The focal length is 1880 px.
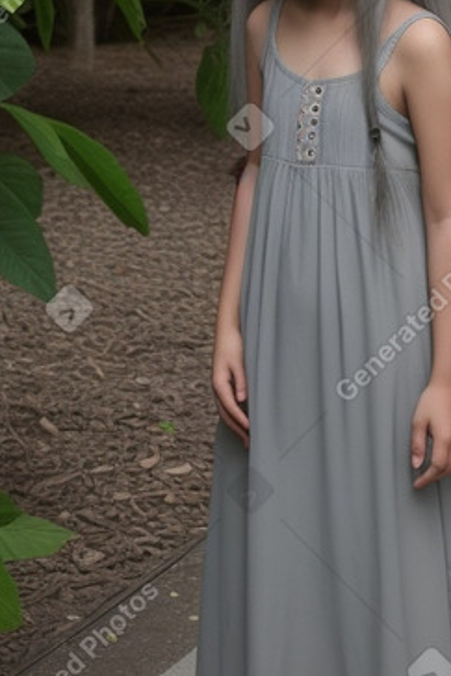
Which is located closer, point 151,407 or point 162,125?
point 151,407

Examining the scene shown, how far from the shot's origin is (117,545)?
449cm

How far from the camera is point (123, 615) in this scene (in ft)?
13.6

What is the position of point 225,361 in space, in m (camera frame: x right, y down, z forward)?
(0.00, 0.04, 2.93)

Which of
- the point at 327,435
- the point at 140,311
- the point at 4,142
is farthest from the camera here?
the point at 4,142

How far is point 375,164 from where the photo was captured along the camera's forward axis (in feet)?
9.09

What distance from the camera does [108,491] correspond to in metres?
4.79

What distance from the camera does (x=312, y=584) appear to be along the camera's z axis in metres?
2.85

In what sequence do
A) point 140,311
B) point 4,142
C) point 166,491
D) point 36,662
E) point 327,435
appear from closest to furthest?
point 327,435 → point 36,662 → point 166,491 → point 140,311 → point 4,142

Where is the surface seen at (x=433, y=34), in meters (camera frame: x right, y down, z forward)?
(0.30, -0.44, 2.72)

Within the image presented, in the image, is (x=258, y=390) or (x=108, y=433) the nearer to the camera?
(x=258, y=390)

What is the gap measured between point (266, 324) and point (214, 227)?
4.37 m

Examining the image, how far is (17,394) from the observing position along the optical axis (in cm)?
546

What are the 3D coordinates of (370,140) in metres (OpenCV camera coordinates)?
(0.21, -0.29, 2.77)

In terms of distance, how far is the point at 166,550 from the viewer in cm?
447

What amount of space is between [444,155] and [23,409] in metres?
2.81

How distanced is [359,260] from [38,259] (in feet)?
2.08

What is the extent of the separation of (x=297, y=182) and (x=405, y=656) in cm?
73

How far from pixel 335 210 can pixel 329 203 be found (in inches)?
0.6

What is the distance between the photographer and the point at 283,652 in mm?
2859

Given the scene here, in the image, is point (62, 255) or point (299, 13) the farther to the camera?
point (62, 255)

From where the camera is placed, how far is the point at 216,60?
6.29 metres

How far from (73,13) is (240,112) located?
24.3ft
